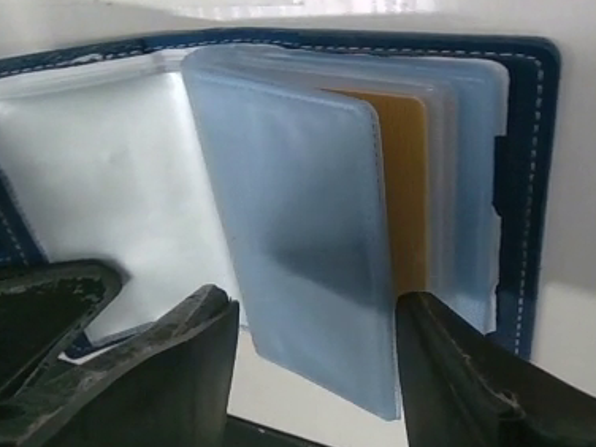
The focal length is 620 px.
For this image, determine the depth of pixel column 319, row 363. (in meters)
Depth: 0.165 meters.
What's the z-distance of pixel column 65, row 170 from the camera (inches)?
Its depth is about 6.8 inches.
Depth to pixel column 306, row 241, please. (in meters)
Roughly 0.143 meters from the viewpoint.
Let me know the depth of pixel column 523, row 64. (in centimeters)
Close to 12.1 centimeters.
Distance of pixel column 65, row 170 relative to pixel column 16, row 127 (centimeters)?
Around 1.7 centimeters.
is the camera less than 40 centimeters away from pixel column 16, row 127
yes
